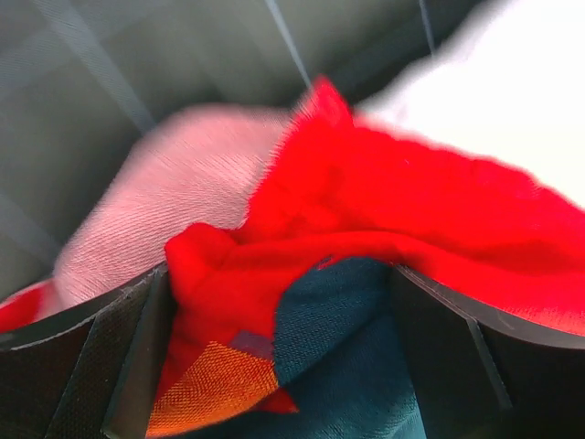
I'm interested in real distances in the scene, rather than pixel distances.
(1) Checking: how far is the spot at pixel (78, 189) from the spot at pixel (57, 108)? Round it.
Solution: 0.05 m
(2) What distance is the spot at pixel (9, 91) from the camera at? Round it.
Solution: 0.20 m
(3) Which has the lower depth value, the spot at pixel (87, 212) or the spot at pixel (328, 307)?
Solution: the spot at pixel (328, 307)
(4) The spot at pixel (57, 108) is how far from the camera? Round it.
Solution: 0.21 m
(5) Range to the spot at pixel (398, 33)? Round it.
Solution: 0.27 m
